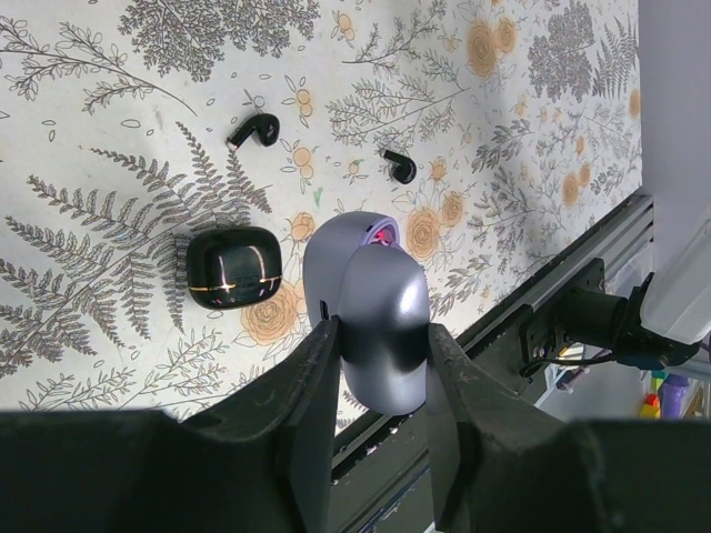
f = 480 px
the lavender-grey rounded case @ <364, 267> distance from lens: 0.14 meters.
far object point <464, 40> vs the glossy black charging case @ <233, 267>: Point <464, 40>.
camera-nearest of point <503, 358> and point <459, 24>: Point <459, 24>.
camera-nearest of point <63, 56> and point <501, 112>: Point <63, 56>.
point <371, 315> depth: 0.13 meters.
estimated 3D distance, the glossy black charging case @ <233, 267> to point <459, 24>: 0.28 meters.
